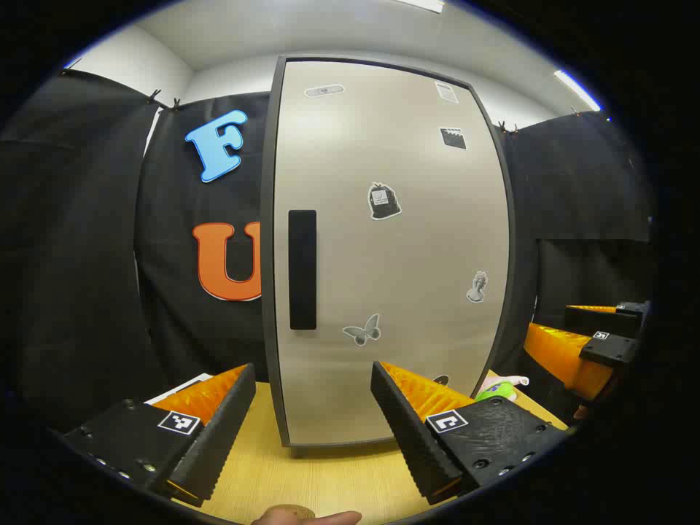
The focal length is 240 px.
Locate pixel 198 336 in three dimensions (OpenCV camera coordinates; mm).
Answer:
(-518, 298, 650)

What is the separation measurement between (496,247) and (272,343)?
1.136 feet

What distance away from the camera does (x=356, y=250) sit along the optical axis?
266mm

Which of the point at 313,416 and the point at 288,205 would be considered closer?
the point at 288,205

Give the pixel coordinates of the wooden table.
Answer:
(305, 481)

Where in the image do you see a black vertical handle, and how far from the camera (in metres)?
(302, 270), 0.249 metres

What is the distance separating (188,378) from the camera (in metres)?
0.638

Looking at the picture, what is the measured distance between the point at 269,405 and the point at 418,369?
0.536 metres

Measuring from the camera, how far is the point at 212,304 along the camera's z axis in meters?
0.664

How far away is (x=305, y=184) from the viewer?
0.823 feet

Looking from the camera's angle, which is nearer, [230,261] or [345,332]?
[345,332]

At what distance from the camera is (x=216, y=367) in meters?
0.663

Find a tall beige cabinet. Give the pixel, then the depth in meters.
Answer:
(393, 248), 0.273 meters

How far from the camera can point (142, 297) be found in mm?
583

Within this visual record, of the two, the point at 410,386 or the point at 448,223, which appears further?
the point at 448,223

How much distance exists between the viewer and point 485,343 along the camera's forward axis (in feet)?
1.037

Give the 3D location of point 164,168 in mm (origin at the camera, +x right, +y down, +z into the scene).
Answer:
(-693, -422, 614)

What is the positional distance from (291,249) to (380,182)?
13.9 cm

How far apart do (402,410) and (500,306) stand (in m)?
0.309

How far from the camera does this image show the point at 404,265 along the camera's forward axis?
277 millimetres
